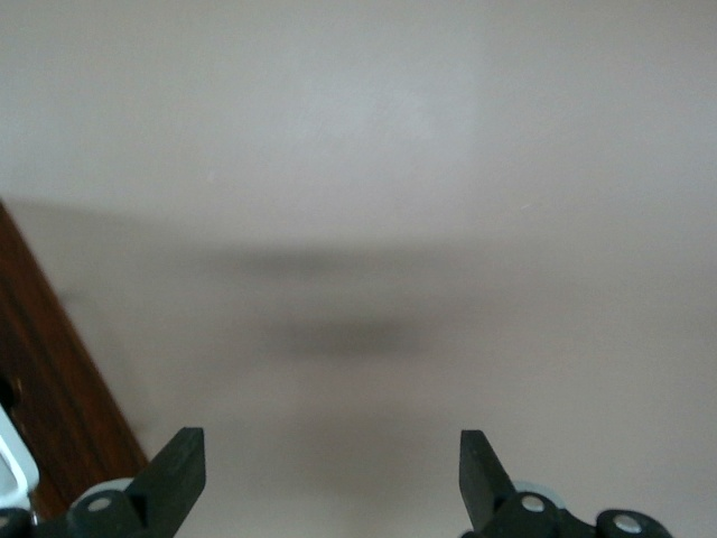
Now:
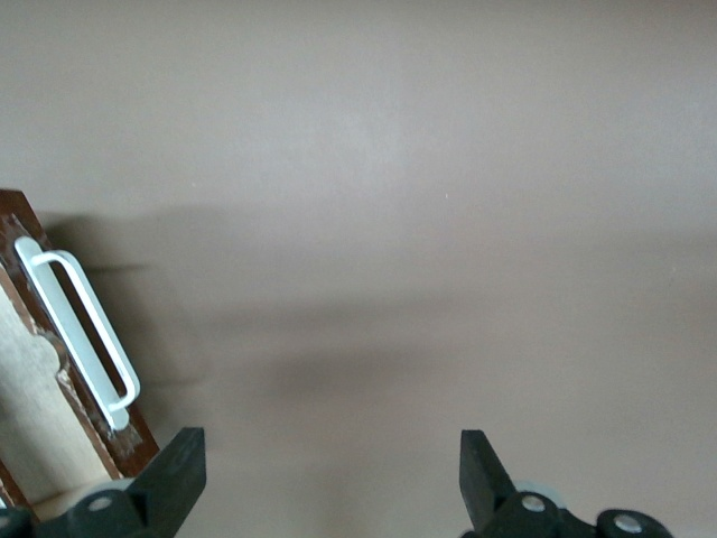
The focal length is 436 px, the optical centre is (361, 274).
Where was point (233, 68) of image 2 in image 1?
[271, 30]
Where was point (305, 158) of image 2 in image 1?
[355, 153]
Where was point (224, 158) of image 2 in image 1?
[254, 147]
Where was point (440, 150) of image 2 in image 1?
[530, 153]
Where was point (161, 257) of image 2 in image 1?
[173, 264]
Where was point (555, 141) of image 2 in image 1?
[681, 149]
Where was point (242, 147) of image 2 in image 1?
[277, 134]
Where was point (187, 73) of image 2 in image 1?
[212, 34]
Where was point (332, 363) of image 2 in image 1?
[369, 400]
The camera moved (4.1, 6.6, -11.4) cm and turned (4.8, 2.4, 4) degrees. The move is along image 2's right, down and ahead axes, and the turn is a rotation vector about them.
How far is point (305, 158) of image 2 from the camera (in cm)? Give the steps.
Match in image 1: (355, 153)
Lens distortion: small
Without the rotation = (355, 153) rotated by (-4.8, -2.4, -4) degrees = (330, 193)
Shift in y = 193 - 158 = 35 px
Pixels from centre = 193 - 274 = -81 px
Depth = (focal length · move down - pixels from centre · move ahead) / shift = (436 · 6.6 - (-81) · (-11.4)) / 35 = (2877.6 - 923.4) / 35 = 1954.2 / 35 = 55.8 cm
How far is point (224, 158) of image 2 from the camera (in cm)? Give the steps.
Match in image 1: (254, 147)
Lens distortion: small
Without the rotation = (254, 147) rotated by (-4.8, -2.4, -4) degrees = (229, 193)
Shift in y = 193 - 158 = 35 px
Pixels from centre = 193 - 274 = -81 px
Depth = (focal length · move down - pixels from centre · move ahead) / shift = (436 · 6.6 - (-81) · (-11.4)) / 35 = (2877.6 - 923.4) / 35 = 1954.2 / 35 = 55.8 cm
